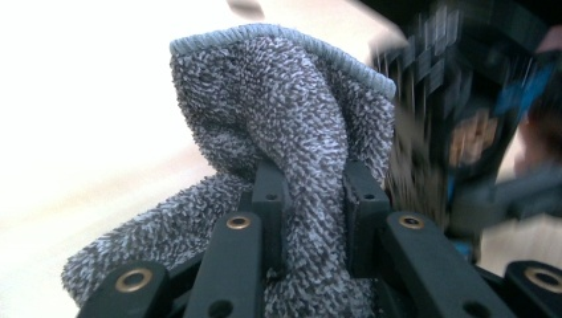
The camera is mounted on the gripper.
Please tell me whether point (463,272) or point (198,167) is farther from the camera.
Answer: Point (198,167).
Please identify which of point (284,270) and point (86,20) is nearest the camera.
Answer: Point (284,270).
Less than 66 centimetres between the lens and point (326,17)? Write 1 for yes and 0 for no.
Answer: 1
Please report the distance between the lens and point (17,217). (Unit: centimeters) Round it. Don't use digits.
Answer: Fifteen centimetres.
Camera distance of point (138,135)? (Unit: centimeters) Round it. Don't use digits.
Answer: Twenty-one centimetres.
